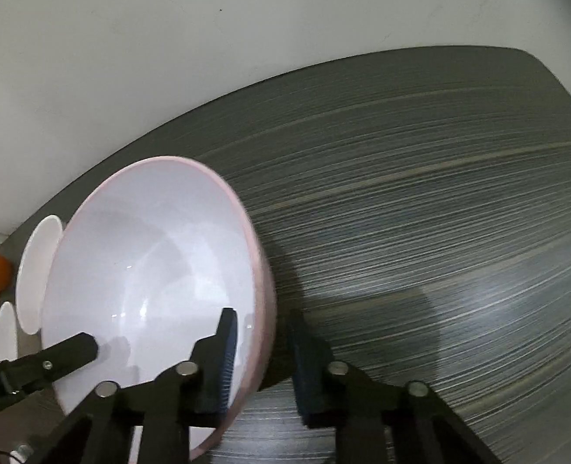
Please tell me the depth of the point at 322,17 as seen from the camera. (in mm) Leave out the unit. 193
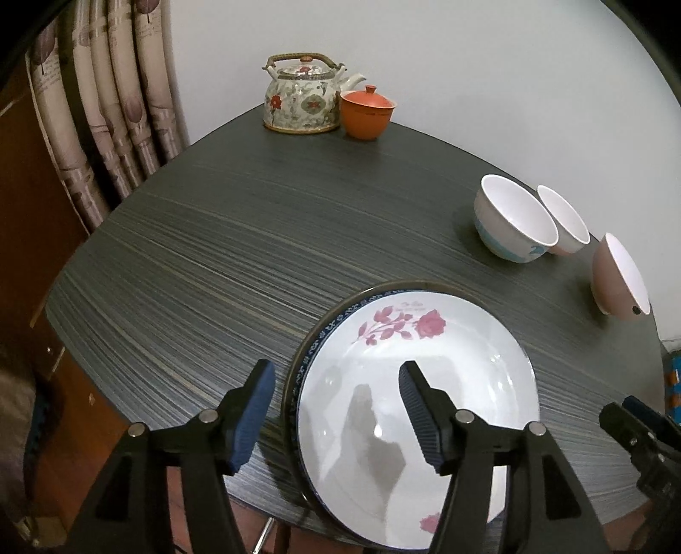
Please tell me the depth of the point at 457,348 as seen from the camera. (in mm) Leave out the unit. 158
